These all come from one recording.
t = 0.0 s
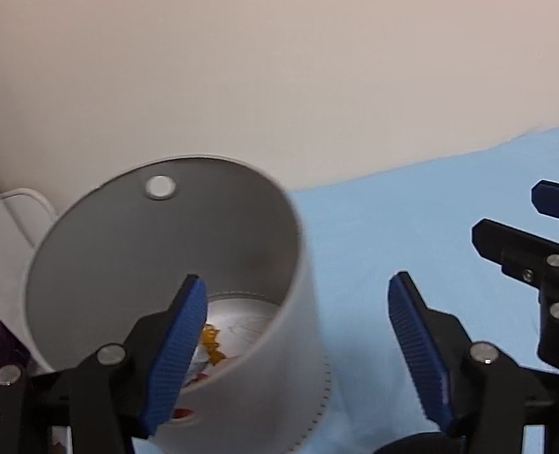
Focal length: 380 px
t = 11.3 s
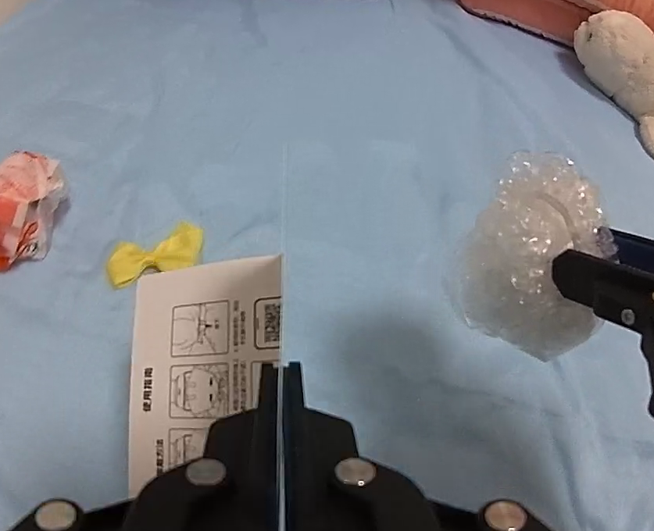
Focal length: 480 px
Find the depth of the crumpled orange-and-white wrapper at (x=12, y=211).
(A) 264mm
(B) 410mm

A

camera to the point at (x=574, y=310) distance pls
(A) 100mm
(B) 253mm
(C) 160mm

C

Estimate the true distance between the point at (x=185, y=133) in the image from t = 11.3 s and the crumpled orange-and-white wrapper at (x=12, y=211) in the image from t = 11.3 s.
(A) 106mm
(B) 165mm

B

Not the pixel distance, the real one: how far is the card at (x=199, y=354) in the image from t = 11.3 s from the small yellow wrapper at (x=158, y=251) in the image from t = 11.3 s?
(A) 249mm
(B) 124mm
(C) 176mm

C

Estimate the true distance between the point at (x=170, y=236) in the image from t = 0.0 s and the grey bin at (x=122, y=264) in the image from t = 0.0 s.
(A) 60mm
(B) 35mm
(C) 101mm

A

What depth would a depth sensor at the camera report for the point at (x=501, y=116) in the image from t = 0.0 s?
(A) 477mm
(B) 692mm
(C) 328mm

B

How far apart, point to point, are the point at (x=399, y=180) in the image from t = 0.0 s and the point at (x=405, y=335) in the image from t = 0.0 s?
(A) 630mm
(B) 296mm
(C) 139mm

A

